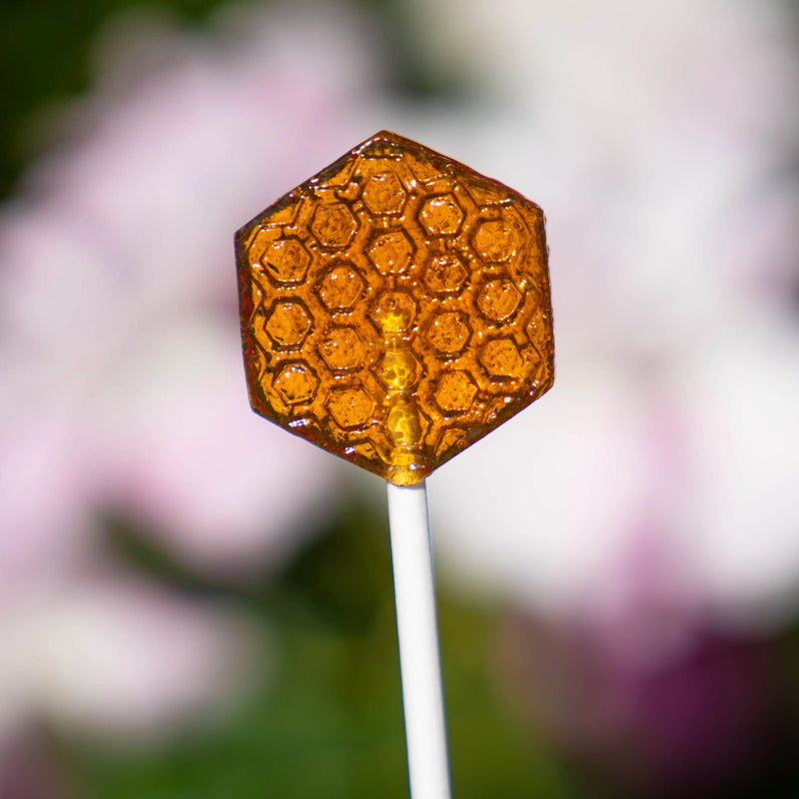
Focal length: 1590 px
Does the surface at column 531, row 386 sit beyond the 400 millimeters mark from the camera?
=> No.
Judging from the image, how far is the honeycomb lollipop at column 395, row 308 from the surface at column 422, row 262? I need it in mm.
=> Approx. 6 millimeters.
Does the honeycomb lollipop at column 395, row 308 lie beyond 70 millimeters of the camera?
=> Yes.
How far do you reckon the surface at column 374, row 404 is from the surface at column 488, row 391? I need it in mm.
=> Approx. 13 millimeters.
Give me the range from the camera to the surface at column 422, row 262. I need it in mm.
=> Approx. 177 millimeters.
Tell me the distance between the camera and the surface at column 374, row 404. I need it in mm.
=> Approx. 178 millimeters.
What is the distance between the camera and the surface at column 488, row 391? I need it in mm.
=> Approx. 181 millimeters.
